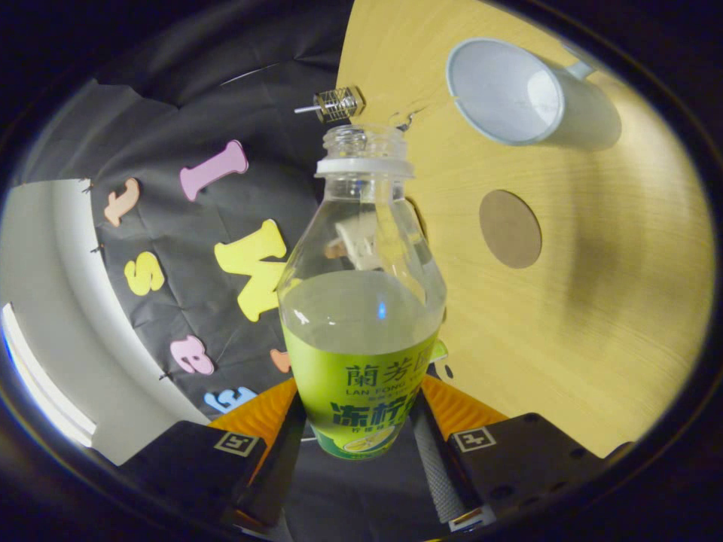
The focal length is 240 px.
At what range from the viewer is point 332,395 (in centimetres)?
7.9

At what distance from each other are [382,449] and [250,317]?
842 mm

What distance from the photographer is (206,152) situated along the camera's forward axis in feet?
2.14

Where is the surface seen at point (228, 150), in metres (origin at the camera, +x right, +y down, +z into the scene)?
(-0.473, -0.500, 0.664)

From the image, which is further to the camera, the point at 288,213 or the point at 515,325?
the point at 288,213

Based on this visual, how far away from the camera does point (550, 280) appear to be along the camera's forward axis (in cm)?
22.7

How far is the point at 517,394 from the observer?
36.4 cm

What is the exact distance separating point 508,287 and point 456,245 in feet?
0.56

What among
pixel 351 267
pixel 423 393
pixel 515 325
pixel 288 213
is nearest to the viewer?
pixel 351 267

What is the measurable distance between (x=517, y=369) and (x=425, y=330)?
0.45m

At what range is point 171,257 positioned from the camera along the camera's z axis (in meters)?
0.73

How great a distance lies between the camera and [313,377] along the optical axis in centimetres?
8.0

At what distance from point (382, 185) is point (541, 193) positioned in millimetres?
221

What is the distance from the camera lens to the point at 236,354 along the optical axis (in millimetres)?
860

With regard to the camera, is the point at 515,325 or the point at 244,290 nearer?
the point at 515,325

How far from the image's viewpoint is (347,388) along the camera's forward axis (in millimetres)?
76

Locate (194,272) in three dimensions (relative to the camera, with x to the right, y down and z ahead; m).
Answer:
(-0.628, 0.005, 0.757)

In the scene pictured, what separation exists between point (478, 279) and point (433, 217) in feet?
0.62

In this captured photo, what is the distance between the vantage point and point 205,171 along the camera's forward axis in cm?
67.5

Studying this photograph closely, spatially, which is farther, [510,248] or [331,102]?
[331,102]

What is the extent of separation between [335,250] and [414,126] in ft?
1.43

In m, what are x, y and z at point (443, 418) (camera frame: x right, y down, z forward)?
(0.037, 0.074, 0.083)

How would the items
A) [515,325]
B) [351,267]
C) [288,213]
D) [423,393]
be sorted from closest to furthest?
[351,267] → [423,393] → [515,325] → [288,213]
